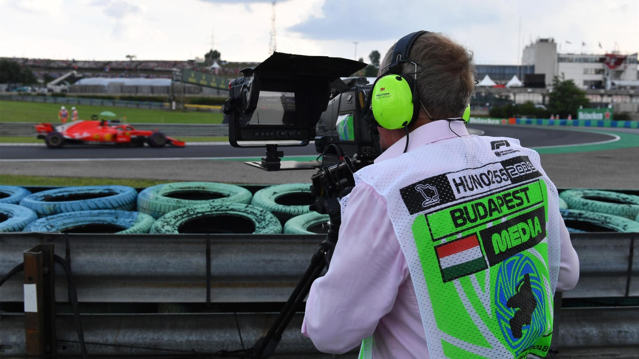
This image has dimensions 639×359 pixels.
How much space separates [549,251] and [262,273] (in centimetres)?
165

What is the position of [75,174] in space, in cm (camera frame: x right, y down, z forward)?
(-437, -8, 905)

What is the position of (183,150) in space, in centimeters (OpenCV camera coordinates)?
(-410, -89, 1516)

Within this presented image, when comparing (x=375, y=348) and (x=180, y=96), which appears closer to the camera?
(x=375, y=348)

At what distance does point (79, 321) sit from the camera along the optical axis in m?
2.66

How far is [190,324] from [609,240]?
8.06 ft

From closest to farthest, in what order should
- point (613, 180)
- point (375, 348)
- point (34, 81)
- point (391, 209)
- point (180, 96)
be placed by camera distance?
point (391, 209) < point (375, 348) < point (613, 180) < point (180, 96) < point (34, 81)

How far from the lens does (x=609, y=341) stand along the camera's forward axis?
9.96 feet

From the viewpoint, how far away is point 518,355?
134 cm

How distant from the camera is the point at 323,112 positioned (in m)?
2.48

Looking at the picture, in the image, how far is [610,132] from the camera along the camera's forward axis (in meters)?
28.4

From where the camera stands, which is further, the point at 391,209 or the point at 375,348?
the point at 375,348

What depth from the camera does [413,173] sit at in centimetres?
123

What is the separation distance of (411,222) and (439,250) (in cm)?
10

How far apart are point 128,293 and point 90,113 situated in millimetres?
44224

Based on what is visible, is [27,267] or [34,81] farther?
[34,81]

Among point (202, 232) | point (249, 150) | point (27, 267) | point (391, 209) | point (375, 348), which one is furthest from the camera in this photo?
point (249, 150)

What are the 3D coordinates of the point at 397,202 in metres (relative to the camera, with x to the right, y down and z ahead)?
(0.19, 0.06, 1.20)

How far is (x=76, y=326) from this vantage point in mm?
2775

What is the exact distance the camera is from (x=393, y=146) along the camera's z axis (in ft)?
4.54

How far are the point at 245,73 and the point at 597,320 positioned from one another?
2.53 metres

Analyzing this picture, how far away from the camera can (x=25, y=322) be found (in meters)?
2.70

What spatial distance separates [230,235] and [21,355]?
1.35m
